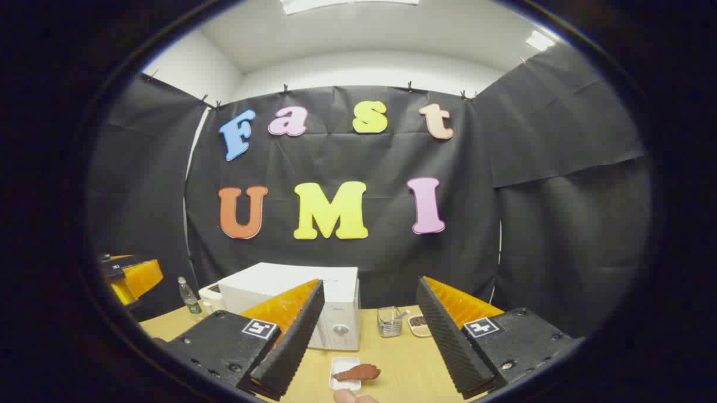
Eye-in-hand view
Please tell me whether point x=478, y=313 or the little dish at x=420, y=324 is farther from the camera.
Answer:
the little dish at x=420, y=324
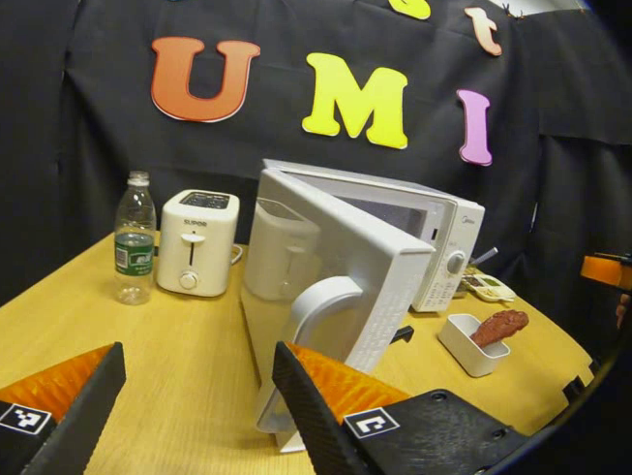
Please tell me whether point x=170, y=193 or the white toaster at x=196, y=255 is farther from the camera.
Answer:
point x=170, y=193
